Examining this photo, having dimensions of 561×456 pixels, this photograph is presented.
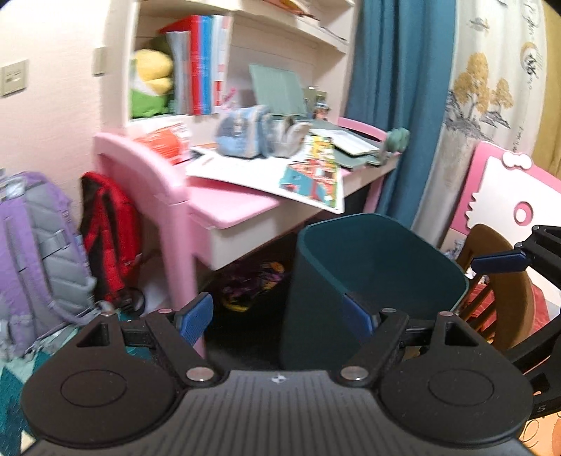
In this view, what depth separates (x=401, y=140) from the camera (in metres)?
0.728

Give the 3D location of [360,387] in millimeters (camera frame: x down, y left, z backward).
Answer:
(38, -21, -55)

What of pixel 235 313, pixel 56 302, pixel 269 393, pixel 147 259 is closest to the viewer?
pixel 269 393

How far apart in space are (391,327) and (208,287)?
906 mm

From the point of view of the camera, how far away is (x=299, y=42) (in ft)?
3.445

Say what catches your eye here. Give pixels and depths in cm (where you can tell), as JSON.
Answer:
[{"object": "red bag", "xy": [108, 238], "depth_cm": 55.6}, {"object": "purple backpack", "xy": [35, 260]}, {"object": "dark teal trash bin", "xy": [378, 266], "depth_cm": 49.0}, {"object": "wooden chair", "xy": [498, 281], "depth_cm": 34.9}, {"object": "pink desk", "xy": [231, 206], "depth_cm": 40.9}]

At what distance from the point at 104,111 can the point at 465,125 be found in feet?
4.565

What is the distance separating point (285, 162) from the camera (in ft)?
1.790

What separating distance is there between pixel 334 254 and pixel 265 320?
0.251 m

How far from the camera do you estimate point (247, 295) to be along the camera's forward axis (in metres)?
0.831

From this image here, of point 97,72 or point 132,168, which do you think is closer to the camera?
point 132,168

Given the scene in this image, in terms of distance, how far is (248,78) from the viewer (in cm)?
93.5

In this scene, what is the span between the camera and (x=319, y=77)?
125.6 centimetres

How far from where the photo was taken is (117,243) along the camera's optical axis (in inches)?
21.88

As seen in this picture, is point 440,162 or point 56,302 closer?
point 56,302

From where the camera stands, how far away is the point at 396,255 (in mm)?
456

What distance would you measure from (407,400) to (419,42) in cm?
145.6

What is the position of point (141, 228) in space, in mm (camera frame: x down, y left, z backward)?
(-11, 339, -593)
